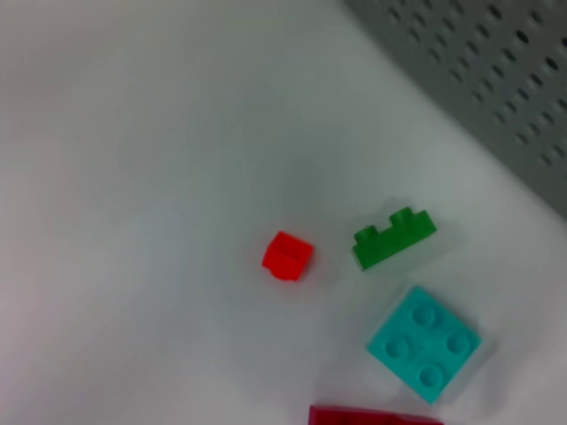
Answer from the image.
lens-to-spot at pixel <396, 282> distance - 8.7 inches
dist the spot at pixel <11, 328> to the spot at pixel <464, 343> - 7.2 inches
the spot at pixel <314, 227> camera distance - 8.9 inches
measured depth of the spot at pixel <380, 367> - 8.5 inches
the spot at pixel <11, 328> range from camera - 8.9 inches
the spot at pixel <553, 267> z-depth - 8.6 inches
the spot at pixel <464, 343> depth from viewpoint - 8.2 inches
